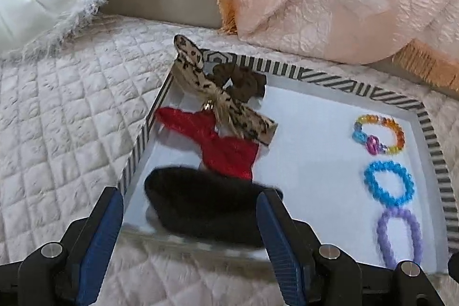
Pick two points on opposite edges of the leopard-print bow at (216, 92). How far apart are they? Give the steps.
Physical size ~ 13.3 cm
Edges: (177, 55), (268, 143)
Apparent size = sqrt((268 - 177)**2 + (143 - 55)**2) = 127 px
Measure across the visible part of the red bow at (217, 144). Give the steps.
Physical size ~ 10.0 cm
Edges: (166, 107), (251, 169)
Apparent size = sqrt((251 - 166)**2 + (169 - 107)**2) = 105 px
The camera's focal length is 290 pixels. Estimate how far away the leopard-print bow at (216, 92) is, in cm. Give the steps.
Distance from the camera = focal length * physical size / apparent size = 290 * 13.3 / 127 = 30.4 cm
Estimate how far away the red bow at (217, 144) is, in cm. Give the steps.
Distance from the camera = focal length * physical size / apparent size = 290 * 10.0 / 105 = 27.6 cm
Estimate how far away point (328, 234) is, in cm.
22.9
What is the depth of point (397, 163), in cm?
26.8
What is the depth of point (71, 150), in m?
0.293
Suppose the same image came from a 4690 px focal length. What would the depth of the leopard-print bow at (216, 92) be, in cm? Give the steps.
Distance from the camera = focal length * physical size / apparent size = 4690 * 13.3 / 127 = 491.2 cm
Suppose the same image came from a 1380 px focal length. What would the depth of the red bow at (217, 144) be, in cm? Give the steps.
Distance from the camera = focal length * physical size / apparent size = 1380 * 10.0 / 105 = 131.4 cm
